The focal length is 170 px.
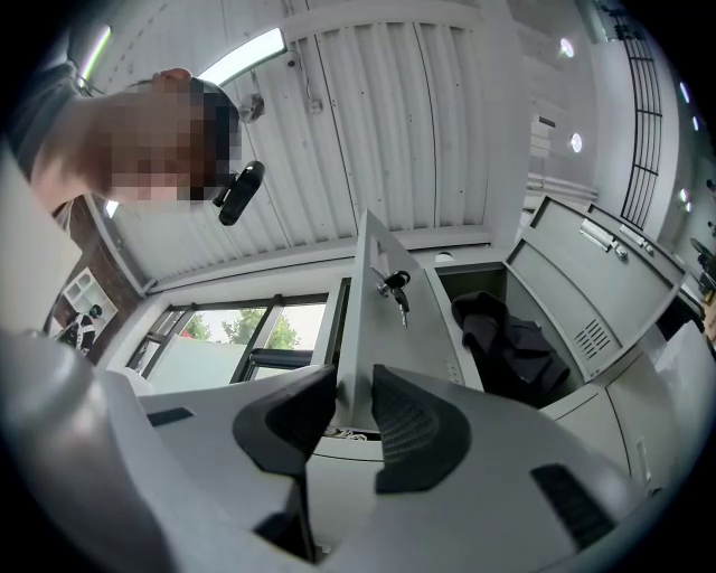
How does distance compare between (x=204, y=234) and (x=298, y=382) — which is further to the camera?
(x=204, y=234)

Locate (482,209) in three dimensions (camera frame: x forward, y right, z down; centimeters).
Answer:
(133.9, 120.2, -70.8)

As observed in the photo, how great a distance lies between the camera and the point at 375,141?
1.086 m

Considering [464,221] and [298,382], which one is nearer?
[298,382]

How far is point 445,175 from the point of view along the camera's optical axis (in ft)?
3.932

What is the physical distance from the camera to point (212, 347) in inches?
55.72

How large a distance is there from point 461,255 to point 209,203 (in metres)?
2.574

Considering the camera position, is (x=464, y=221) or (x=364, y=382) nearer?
(x=364, y=382)

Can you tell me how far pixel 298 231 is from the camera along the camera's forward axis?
161.6 cm

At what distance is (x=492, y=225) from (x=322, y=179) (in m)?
1.591

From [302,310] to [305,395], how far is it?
5.549 feet

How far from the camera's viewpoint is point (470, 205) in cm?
133.4

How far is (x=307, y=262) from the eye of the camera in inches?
63.93

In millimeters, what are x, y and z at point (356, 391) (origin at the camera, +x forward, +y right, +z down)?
(106, -1, 75)

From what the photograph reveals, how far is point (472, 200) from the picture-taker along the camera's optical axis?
130.4 cm

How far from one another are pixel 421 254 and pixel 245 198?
57.24 inches

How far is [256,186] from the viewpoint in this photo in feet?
0.608
